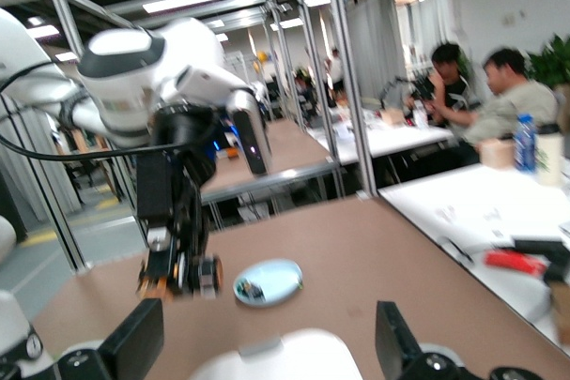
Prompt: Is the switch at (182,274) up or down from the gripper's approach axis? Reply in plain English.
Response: Move down.

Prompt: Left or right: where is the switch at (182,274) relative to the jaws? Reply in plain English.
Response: Left!

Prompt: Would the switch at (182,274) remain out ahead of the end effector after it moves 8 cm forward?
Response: Yes

